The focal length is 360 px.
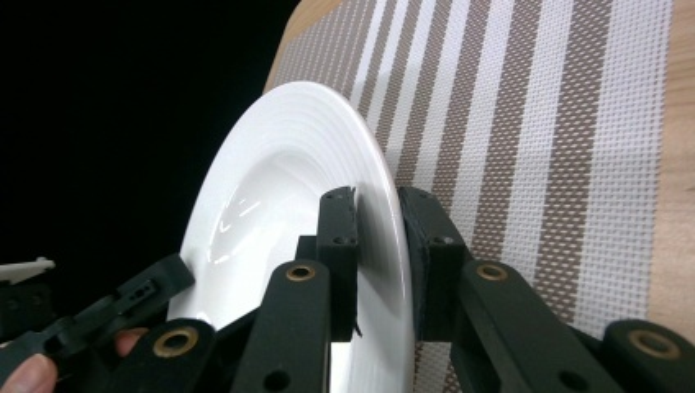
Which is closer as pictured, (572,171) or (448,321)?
(448,321)

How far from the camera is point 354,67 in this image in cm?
22.7

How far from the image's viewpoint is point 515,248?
0.111 m

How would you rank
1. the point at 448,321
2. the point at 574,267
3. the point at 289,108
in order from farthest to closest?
the point at 289,108, the point at 574,267, the point at 448,321

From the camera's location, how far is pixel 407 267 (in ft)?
0.254

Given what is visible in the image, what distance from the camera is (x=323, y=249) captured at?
0.073m

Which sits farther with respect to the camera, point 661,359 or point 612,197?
point 612,197

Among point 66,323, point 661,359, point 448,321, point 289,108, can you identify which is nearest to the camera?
point 661,359

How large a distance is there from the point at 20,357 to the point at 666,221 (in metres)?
0.270

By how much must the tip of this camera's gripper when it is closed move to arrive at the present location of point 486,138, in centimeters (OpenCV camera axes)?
(4.3, -2.8, 2.0)

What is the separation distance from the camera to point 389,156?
0.173 metres

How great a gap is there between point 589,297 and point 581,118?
0.053 meters

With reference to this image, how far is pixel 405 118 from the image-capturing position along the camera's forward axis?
0.565ft

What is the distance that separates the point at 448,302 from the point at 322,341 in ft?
0.108

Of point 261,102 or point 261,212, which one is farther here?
point 261,212

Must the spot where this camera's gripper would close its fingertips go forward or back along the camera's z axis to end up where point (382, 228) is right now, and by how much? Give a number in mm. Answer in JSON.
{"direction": "back", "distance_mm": 26}

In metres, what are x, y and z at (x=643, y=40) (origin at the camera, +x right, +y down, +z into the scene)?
(0.084, -0.044, 0.101)

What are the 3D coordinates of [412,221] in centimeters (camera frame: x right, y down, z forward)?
(1.5, 0.6, 8.3)

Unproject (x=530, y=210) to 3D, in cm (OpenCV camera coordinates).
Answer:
(5.7, 0.4, 11.1)

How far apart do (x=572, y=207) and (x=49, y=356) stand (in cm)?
24.7

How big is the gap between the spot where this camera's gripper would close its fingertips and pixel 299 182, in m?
0.074

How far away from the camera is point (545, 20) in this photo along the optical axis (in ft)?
0.419

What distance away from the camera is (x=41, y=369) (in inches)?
6.90

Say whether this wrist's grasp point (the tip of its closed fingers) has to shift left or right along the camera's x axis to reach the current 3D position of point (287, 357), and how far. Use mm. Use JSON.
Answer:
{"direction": "left", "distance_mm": 17}

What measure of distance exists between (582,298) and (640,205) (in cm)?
2.8

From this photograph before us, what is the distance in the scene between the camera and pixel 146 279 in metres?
0.213

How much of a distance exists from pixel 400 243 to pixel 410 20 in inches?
6.24
